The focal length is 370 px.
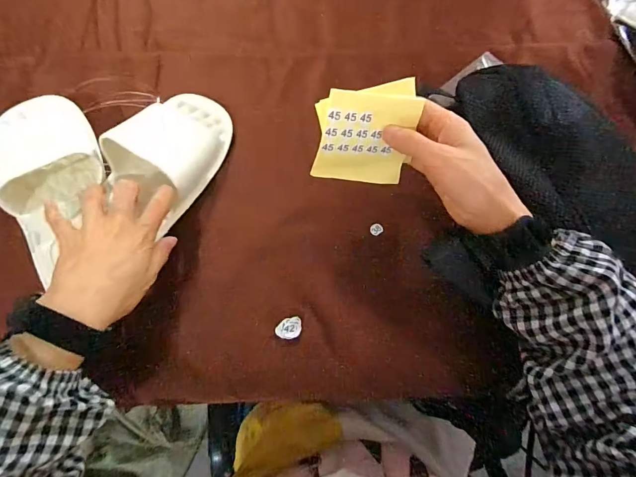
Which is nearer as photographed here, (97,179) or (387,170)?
(387,170)

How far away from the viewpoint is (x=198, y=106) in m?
0.44

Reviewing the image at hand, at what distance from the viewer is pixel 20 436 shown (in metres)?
0.26

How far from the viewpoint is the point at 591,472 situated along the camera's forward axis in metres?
0.29

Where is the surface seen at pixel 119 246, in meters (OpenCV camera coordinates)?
(-0.172, 0.007, 0.319)

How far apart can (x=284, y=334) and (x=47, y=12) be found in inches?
20.45

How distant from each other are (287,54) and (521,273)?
36.6cm

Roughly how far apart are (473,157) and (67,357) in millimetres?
343

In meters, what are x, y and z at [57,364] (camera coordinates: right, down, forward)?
(-0.187, 0.091, 0.265)

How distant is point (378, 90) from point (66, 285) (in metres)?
0.29

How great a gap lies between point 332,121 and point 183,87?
0.25 metres

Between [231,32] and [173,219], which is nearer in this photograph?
[173,219]

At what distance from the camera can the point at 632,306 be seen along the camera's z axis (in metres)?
0.27

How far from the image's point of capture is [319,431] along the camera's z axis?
1.481ft

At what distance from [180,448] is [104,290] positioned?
2.787ft

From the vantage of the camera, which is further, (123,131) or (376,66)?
(376,66)

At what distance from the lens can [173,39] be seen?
476mm

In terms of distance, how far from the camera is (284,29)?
0.47 m

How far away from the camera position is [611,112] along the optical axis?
439mm

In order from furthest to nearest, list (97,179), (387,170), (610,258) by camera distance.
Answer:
(97,179), (387,170), (610,258)

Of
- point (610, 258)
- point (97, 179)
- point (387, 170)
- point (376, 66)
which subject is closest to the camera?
point (610, 258)

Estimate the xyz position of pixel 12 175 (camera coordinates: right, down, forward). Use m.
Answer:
(-0.306, -0.063, 0.370)

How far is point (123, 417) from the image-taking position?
905 millimetres
